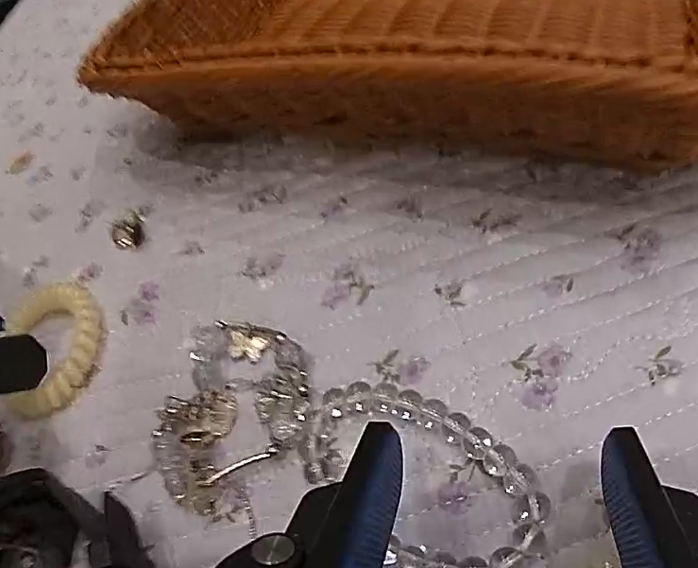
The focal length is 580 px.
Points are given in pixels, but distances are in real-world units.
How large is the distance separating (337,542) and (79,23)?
524 millimetres

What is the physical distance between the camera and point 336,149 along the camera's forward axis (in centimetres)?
23.1

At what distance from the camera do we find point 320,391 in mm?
166

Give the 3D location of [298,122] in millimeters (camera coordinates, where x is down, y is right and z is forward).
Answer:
(-64, -22, 229)

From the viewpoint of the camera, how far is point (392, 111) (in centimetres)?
19.4

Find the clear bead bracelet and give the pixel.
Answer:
(449, 475)

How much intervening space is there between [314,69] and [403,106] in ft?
0.113

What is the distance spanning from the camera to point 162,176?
255mm

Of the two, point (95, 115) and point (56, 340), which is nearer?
point (56, 340)

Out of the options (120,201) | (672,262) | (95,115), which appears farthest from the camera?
(95,115)

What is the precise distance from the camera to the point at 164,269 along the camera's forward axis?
0.217m

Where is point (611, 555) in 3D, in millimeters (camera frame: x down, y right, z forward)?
(64, 57, 113)

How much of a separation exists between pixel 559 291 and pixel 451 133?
0.071 meters

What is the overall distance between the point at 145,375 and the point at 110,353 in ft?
0.069

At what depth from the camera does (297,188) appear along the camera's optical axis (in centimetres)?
22.5

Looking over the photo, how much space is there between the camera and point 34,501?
0.147m

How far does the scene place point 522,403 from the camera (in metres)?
0.146

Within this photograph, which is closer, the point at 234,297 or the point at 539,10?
the point at 234,297
